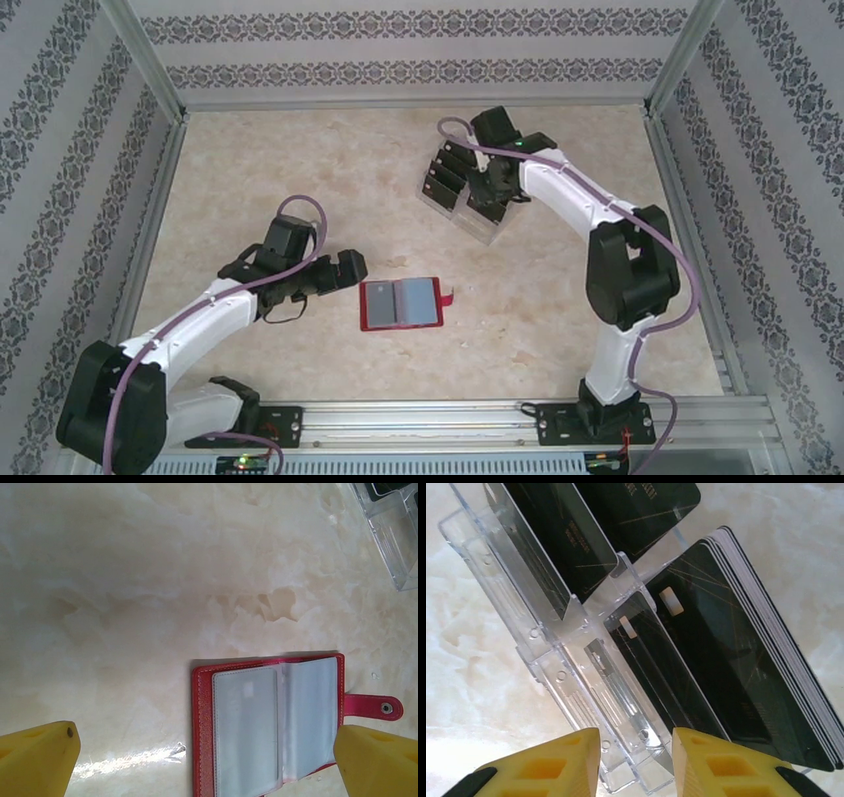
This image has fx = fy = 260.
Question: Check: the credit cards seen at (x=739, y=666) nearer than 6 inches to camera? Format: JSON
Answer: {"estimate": true}

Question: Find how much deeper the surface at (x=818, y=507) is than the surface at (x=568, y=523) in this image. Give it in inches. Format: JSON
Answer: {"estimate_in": 3.8}

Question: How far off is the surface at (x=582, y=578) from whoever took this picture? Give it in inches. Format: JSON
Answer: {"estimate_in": 4.6}

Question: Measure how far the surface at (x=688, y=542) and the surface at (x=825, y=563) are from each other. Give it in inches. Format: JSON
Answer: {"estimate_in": 4.4}

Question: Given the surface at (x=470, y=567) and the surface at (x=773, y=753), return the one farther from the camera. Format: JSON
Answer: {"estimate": "surface at (x=470, y=567)"}

